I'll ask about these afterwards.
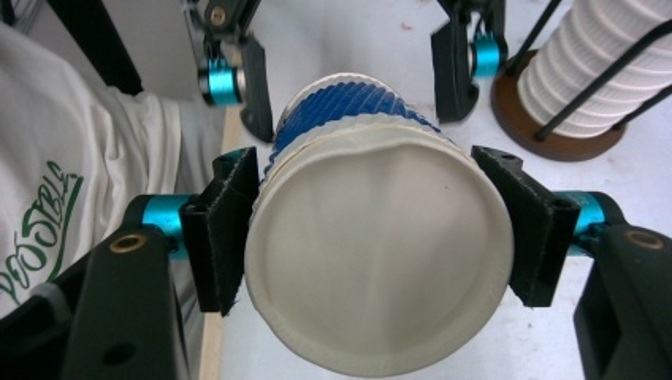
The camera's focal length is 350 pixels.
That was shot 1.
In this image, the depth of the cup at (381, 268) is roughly 79 mm.
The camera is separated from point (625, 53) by 183 mm.
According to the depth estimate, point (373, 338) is 86 mm from the camera.
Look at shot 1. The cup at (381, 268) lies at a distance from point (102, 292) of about 54 mm.
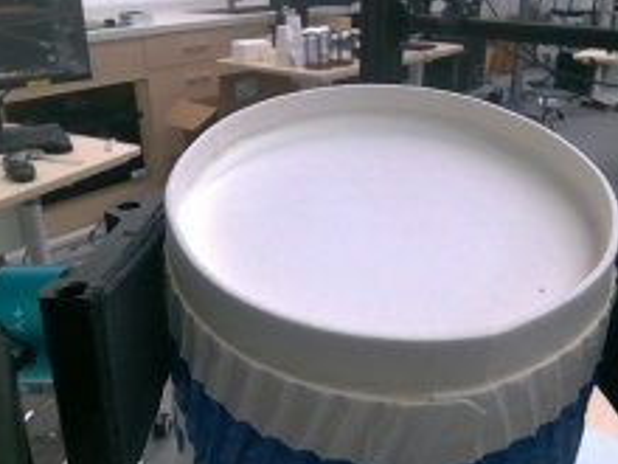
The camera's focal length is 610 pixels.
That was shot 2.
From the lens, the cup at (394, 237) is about 81 mm away.
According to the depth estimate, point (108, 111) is 2709 mm from the camera.
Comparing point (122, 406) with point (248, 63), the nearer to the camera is point (122, 406).
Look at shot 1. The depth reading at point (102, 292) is 56 mm.
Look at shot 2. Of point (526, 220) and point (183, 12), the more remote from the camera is point (183, 12).
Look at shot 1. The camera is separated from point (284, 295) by 83 mm.
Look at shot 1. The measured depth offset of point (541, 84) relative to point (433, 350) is 165 mm.
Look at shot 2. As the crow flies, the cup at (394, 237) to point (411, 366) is 22 mm.
